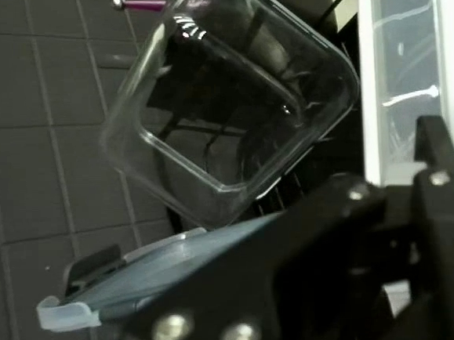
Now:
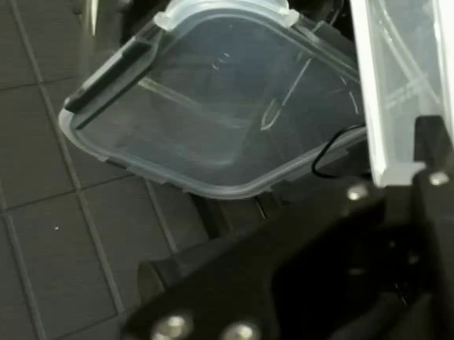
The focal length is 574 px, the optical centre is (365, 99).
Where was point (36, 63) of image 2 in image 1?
[49, 107]
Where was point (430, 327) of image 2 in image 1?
on the gripper
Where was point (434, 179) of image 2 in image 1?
on the gripper
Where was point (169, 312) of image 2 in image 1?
on the gripper
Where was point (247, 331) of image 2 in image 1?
on the gripper
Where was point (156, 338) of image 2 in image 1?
on the gripper
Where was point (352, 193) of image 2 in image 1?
on the gripper
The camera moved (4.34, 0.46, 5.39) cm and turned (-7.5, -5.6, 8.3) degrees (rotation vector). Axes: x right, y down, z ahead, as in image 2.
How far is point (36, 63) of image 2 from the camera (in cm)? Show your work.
Match in image 1: (49, 107)
Lens distortion: small
Without the rotation = (49, 107) rotated by (7.5, 5.6, -8.3) degrees = (117, 73)
Shift in x = 117 − 36 = 81 px
Pixels from centre = 117 − 365 = -248 px
Depth = (focal length × move right − pixels from centre × move ahead) / shift = (574 × 4.34 − (-248) × 5.39) / 81 = (2491.16 − (-1336.72)) / 81 = 3827.88 / 81 = 47.3 cm
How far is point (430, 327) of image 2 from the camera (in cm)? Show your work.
Match in image 1: it moves with the camera, so can't triangulate
Estimated depth ≈ 8.7 cm
